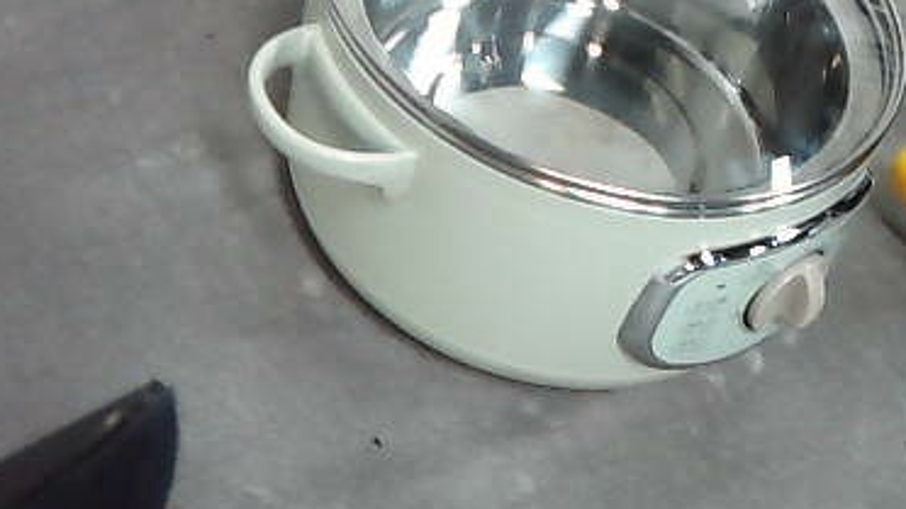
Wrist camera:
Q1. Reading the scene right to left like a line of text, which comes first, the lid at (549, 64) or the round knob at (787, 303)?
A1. The round knob

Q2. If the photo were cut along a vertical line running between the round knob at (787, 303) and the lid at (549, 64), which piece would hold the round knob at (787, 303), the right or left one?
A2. Right

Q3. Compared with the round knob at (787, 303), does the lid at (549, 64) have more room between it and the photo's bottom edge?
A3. Yes

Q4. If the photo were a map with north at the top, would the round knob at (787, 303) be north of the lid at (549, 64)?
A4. No

